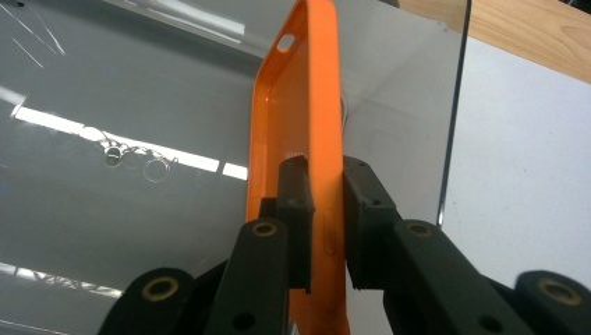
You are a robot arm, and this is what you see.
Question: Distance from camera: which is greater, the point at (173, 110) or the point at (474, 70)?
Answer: the point at (474, 70)

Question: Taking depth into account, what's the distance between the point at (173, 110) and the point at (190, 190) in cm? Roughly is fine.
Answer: 4 cm

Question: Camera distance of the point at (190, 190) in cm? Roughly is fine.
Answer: 16 cm

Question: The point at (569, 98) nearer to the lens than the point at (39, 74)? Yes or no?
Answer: no

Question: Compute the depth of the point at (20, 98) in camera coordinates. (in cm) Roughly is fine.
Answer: 15 cm

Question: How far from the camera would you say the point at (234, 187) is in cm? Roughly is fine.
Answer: 16 cm

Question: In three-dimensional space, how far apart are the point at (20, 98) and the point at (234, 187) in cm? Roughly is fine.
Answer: 11 cm

